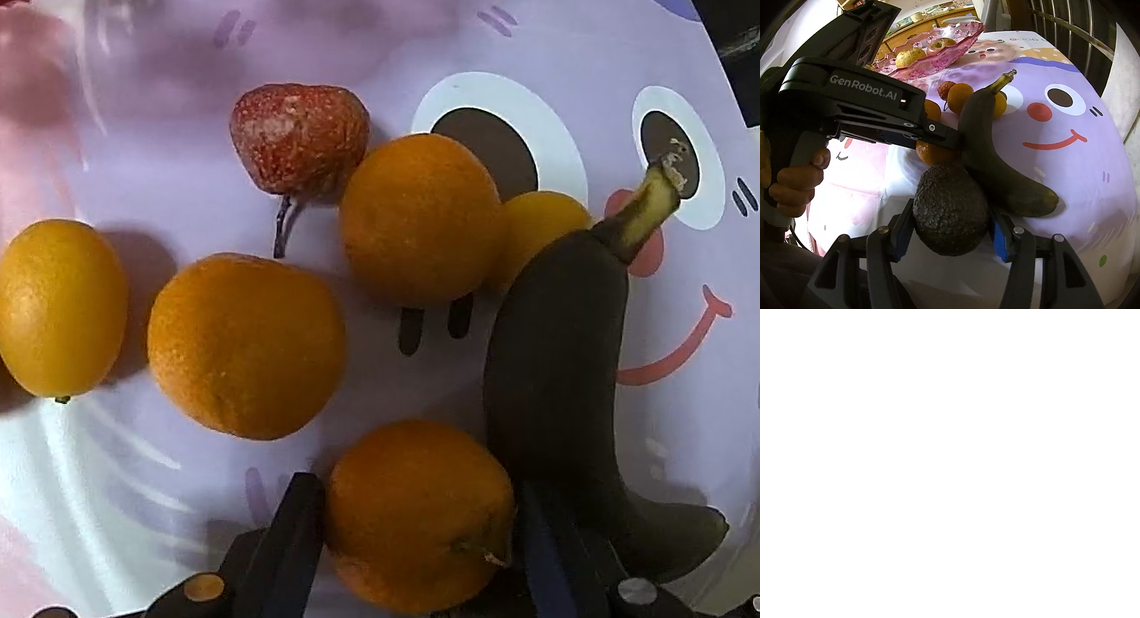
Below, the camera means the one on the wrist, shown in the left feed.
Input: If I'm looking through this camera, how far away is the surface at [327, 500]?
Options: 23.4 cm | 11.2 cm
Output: 11.2 cm
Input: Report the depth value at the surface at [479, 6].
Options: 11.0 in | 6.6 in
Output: 6.6 in
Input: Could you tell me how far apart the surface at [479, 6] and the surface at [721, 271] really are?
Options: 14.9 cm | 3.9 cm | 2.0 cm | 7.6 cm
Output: 14.9 cm
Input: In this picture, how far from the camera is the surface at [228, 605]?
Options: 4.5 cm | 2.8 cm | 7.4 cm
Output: 7.4 cm
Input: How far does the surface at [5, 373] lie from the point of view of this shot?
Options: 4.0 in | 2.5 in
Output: 4.0 in
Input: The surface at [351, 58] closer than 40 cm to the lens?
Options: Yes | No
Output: Yes
